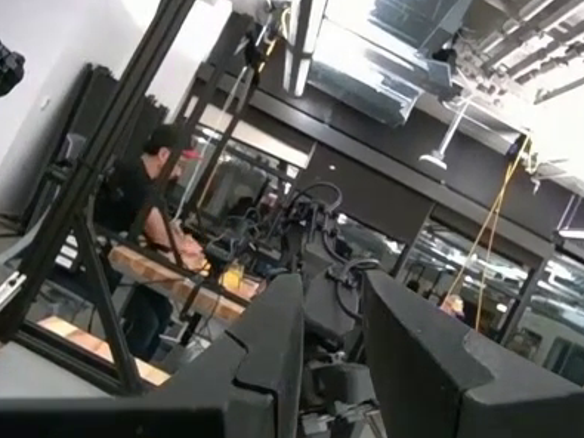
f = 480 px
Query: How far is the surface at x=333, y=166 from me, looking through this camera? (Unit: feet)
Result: approximately 14.9 feet
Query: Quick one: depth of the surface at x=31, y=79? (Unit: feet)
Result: approximately 11.2 feet
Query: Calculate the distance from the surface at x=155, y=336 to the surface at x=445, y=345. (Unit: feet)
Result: approximately 6.6 feet
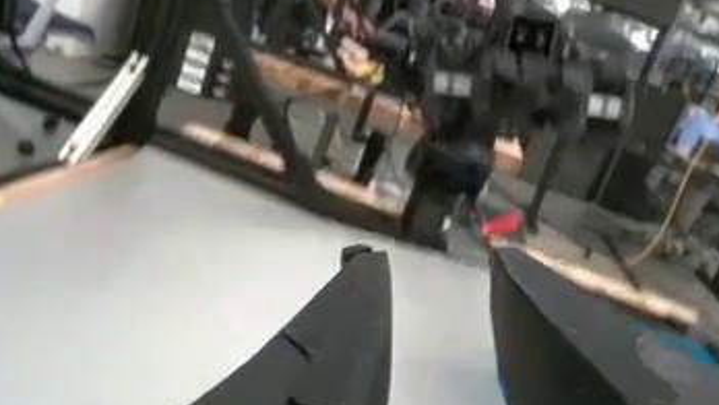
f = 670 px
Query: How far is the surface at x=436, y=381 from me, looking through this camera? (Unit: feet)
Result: approximately 1.7 feet
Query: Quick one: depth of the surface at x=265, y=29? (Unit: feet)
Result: approximately 6.3 feet
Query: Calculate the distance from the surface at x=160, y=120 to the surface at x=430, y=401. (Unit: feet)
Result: approximately 1.7 feet
